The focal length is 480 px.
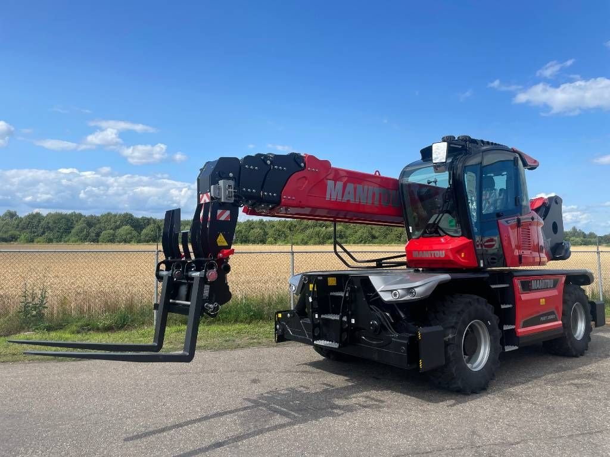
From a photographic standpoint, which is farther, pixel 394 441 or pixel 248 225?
pixel 248 225

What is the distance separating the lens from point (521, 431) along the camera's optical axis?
4.59m

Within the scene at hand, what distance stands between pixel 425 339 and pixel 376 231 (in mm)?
4121

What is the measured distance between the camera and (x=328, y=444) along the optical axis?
4266mm

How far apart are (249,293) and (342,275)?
6305mm

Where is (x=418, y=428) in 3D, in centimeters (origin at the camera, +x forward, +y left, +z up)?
(466, -110, -195)

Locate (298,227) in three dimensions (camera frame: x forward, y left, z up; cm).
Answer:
(1420, 20, 4)

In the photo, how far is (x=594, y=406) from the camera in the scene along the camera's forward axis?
5.31m

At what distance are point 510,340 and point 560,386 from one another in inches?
32.7

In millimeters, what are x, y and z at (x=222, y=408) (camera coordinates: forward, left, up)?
(5258, 904, -1975)

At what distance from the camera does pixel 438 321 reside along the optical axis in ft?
19.0

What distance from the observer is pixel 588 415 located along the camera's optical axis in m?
5.02

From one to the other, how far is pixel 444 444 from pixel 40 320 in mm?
8752

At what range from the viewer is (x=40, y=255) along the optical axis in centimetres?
1958

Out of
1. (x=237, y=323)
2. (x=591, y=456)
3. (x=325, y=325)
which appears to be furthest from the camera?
(x=237, y=323)

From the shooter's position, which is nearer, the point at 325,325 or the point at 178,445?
the point at 178,445

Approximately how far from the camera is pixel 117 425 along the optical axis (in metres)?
4.73

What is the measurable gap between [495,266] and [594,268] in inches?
955

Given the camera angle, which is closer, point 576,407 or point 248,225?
point 576,407

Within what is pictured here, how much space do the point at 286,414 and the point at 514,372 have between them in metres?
3.73

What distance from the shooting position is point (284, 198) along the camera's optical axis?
5828 mm

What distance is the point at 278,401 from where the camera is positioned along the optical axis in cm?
552

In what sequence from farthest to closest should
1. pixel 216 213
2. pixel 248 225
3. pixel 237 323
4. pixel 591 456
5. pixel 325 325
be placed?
pixel 237 323, pixel 248 225, pixel 325 325, pixel 216 213, pixel 591 456
